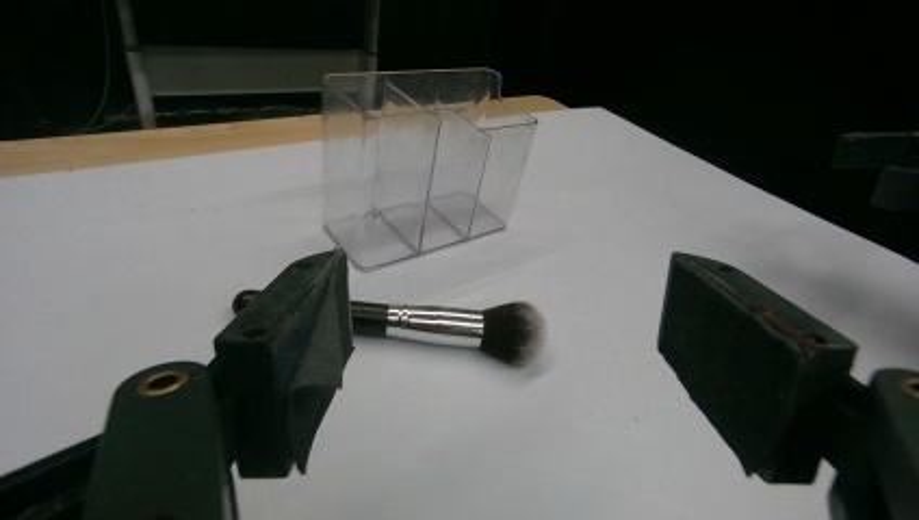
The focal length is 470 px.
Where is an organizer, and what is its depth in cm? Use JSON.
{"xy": [425, 137], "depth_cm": 25.7}
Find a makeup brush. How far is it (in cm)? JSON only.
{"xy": [501, 330], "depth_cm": 25.0}
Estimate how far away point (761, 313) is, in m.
0.074
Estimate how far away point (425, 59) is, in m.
1.879
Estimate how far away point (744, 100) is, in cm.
77.9
